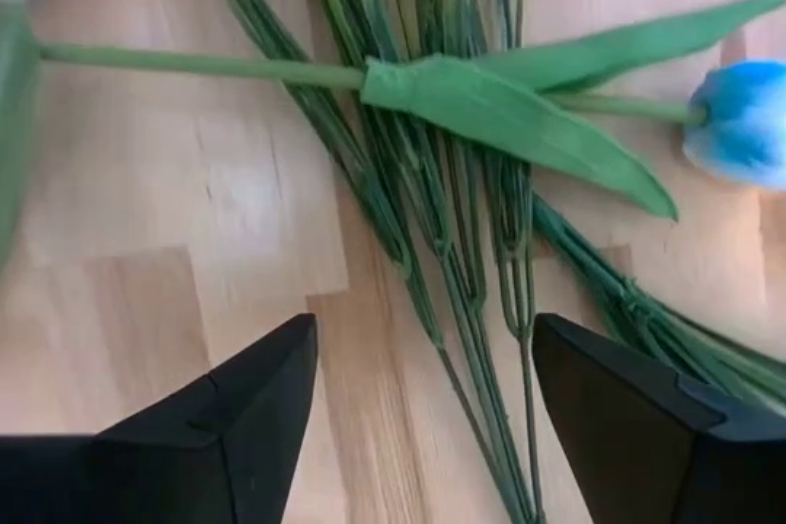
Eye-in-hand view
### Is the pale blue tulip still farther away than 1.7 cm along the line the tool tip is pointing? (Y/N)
Y

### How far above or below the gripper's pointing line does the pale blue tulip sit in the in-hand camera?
Shift 4.2 cm up to line up.

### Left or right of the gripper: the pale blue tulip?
The answer is right.

